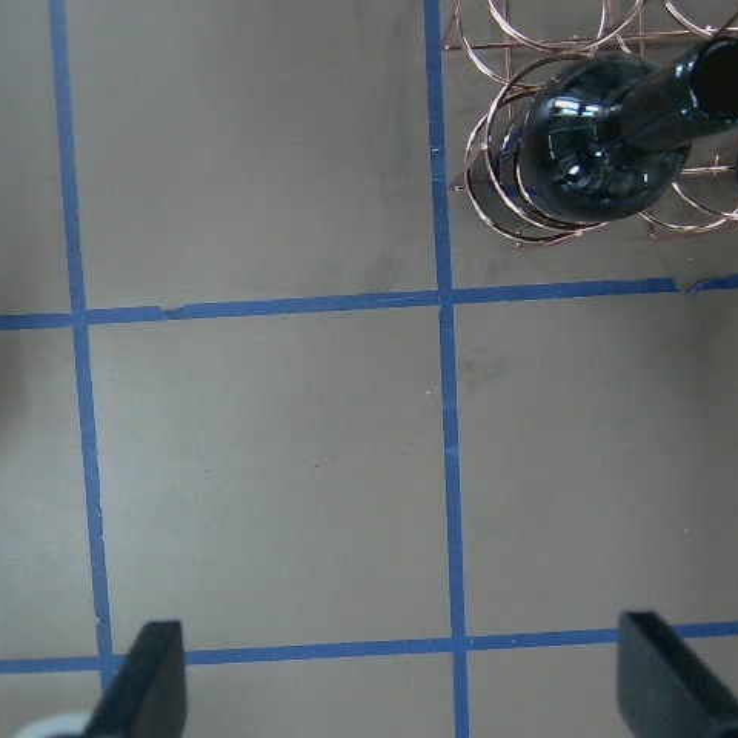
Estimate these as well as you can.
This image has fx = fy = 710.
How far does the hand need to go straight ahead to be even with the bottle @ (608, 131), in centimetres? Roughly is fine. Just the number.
14
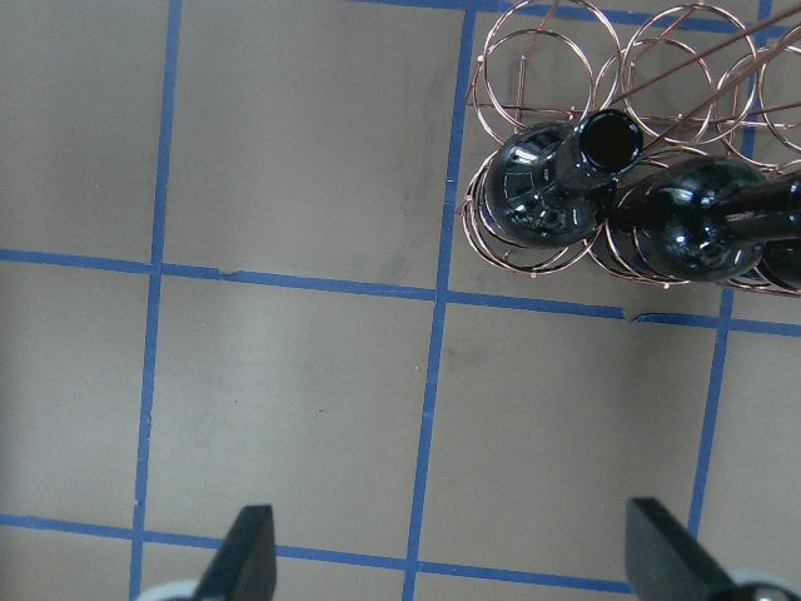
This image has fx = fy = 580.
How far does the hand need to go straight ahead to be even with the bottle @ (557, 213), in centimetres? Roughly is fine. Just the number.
16
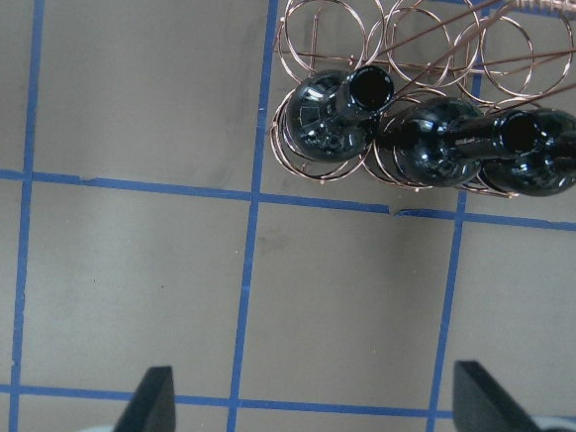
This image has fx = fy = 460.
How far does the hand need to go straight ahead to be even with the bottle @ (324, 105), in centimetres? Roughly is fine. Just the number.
18
